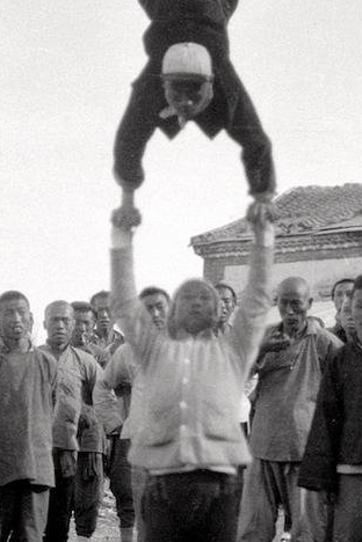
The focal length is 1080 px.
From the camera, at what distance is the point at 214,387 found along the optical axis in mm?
4140

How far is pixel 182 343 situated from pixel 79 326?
4.19m

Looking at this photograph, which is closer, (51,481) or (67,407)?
(51,481)

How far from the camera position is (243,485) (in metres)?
6.26

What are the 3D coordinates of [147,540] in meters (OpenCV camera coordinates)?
(-0.13, 1.04, 4.16)

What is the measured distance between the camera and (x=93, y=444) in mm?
7706

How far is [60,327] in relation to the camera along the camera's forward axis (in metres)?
7.06

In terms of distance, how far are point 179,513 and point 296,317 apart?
2.23 meters

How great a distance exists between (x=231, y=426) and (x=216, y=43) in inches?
61.2

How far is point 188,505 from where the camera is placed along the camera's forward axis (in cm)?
403

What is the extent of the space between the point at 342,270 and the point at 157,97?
16615 mm

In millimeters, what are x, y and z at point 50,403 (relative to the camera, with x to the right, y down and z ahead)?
(-717, 730, 5913)

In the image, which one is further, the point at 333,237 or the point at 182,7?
the point at 333,237

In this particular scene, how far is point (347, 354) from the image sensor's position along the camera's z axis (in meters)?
5.29

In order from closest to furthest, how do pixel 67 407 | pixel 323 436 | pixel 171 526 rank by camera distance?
pixel 171 526 < pixel 323 436 < pixel 67 407

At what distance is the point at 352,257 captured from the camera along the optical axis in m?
20.7

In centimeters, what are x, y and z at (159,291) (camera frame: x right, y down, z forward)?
(-14, 13, 712)

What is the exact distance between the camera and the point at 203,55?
4.24 m

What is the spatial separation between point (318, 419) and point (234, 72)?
5.89ft

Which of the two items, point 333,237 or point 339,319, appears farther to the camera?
point 333,237

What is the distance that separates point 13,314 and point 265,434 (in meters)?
1.53

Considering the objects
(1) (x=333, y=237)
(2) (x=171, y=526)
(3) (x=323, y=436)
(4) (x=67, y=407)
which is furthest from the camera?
(1) (x=333, y=237)

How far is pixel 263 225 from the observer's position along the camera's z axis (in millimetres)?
4209
